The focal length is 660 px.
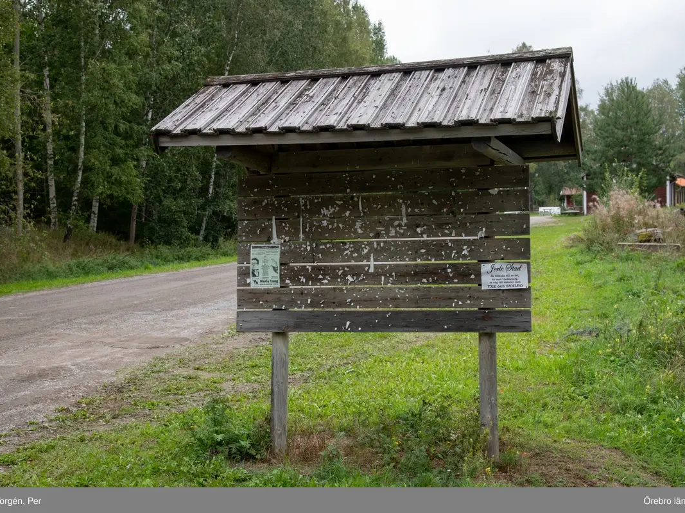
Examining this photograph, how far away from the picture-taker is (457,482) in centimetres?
452

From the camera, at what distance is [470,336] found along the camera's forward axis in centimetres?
992

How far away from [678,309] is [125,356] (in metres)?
7.79

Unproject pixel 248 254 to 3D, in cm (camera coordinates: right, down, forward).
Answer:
(-76, -1, 535)

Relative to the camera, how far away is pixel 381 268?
16.8 feet

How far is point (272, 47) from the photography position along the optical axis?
30977 mm

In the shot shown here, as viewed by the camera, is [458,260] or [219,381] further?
[219,381]

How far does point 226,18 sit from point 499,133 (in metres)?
28.4

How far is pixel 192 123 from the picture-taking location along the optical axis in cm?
500

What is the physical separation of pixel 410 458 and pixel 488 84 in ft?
9.41

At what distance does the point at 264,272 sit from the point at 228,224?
2670 cm

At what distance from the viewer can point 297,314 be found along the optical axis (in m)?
5.26

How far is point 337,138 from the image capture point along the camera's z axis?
4.54 meters

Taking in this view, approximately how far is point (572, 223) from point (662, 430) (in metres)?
37.5

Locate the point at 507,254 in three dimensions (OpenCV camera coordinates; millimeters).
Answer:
(1232, -17, 4893)

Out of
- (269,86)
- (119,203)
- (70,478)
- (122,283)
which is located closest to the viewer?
(70,478)

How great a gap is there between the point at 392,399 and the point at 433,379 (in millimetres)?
900

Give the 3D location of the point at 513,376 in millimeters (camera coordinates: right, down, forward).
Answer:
(1949, 1369, 7451)

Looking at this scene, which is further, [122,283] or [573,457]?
[122,283]

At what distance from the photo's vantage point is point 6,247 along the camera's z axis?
1814 cm

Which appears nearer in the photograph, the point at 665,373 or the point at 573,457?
the point at 573,457

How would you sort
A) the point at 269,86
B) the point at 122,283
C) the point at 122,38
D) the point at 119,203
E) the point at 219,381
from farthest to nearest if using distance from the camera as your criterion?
the point at 119,203 → the point at 122,38 → the point at 122,283 → the point at 219,381 → the point at 269,86

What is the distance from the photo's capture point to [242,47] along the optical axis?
2932 cm
